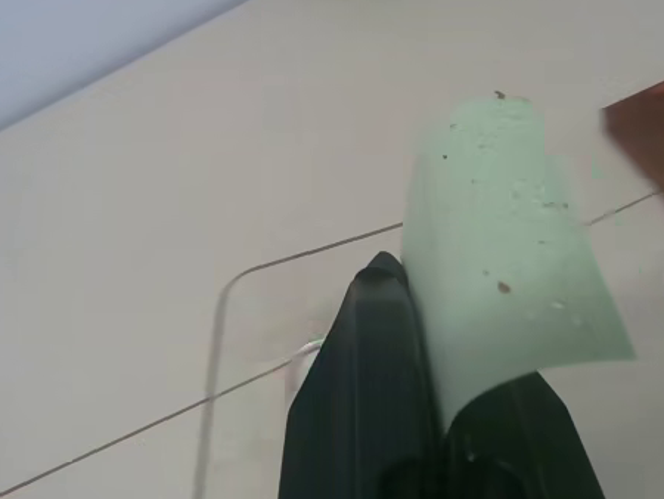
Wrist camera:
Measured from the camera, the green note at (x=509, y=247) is 2.7 inches away.
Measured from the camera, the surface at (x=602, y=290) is 2.6 inches away.
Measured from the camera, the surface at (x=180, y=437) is 10.4 inches away.
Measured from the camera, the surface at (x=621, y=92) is 10.9 inches away.
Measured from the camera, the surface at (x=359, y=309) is 2.8 inches away.
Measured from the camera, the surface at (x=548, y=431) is 2.4 inches away.
